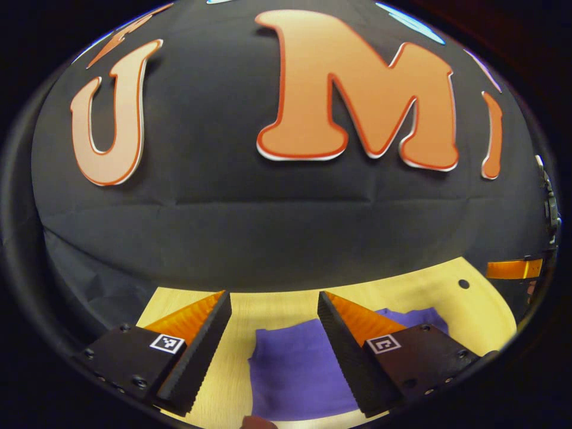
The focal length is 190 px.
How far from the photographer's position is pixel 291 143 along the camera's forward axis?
0.242 meters

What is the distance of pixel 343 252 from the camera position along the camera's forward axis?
39.4 cm

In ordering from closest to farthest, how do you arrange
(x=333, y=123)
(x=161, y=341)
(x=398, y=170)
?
1. (x=161, y=341)
2. (x=333, y=123)
3. (x=398, y=170)

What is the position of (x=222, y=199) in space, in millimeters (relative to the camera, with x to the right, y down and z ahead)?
(-102, -28, 295)

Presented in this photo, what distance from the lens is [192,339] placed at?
2.71 inches

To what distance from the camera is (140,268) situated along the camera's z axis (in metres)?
0.399

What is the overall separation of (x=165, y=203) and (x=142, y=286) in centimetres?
43.1

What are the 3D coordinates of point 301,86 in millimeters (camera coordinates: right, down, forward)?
(22, -185, 191)

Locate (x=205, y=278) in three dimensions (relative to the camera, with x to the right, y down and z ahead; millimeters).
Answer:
(-202, 185, 429)

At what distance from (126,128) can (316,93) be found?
0.305m

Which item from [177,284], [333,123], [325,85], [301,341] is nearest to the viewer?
[325,85]

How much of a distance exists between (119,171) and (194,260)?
272mm

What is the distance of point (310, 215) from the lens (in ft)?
1.070

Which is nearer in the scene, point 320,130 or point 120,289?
point 320,130

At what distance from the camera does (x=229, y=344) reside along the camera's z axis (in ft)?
1.116

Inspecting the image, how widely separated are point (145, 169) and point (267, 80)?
0.251 m

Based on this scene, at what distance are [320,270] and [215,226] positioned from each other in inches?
10.46

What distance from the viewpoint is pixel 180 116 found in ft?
0.693

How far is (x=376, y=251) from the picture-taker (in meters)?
0.403

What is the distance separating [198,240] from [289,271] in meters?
0.220

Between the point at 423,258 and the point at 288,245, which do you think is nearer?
the point at 288,245

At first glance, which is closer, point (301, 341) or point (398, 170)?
point (398, 170)

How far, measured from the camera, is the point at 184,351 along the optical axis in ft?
0.186
